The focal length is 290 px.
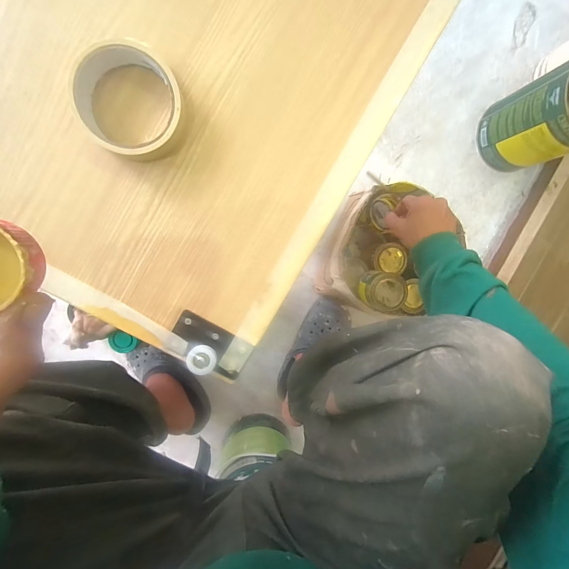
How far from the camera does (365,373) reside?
0.909 feet

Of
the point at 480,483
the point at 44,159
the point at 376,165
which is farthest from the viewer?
the point at 376,165

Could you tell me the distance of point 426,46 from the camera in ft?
0.975

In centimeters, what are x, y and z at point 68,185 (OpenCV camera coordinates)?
(-20.5, -9.4, 27.9)

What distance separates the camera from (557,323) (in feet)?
3.866

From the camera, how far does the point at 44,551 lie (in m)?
0.253

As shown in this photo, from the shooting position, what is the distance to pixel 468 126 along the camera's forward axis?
0.679 metres

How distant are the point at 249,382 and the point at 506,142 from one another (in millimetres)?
757

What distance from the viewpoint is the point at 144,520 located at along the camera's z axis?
32.2 centimetres

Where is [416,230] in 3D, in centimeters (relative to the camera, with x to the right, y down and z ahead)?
(20.4, -8.4, 45.7)

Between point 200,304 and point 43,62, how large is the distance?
0.258 m

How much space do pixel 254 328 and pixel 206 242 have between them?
0.102 m

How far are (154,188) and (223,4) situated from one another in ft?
0.595

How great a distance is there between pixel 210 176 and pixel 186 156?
0.029 metres

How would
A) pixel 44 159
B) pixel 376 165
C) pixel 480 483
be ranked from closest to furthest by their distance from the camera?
pixel 480 483, pixel 44 159, pixel 376 165

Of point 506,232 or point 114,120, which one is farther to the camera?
point 506,232

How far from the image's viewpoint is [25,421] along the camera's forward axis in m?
0.269

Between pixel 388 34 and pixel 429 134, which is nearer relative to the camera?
pixel 388 34

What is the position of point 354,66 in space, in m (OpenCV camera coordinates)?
(0.069, -0.216, 0.292)

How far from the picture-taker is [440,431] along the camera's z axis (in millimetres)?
196

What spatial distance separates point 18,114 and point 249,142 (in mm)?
210

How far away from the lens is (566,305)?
3.846 feet

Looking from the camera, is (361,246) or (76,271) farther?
(361,246)
